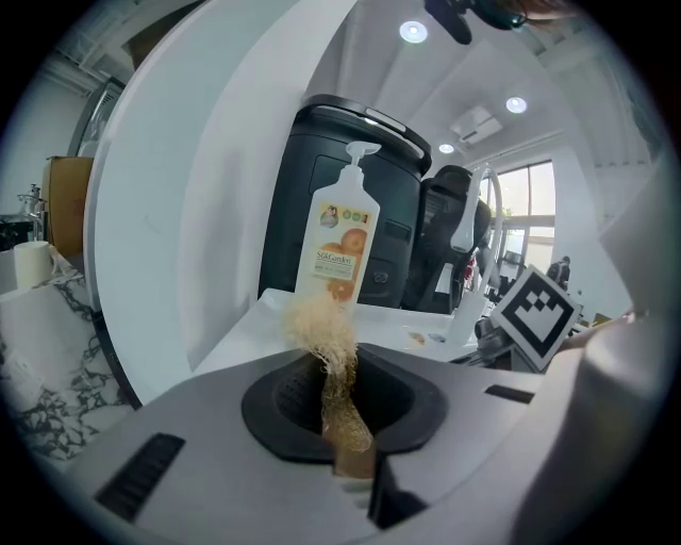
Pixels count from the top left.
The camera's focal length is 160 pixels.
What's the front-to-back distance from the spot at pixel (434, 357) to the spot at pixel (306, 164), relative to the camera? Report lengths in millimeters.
127
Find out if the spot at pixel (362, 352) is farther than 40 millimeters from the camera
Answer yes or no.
yes
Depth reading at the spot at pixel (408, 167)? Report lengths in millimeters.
464
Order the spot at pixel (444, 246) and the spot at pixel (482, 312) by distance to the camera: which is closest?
spot at pixel (482, 312)
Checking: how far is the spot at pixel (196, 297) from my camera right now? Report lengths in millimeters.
139
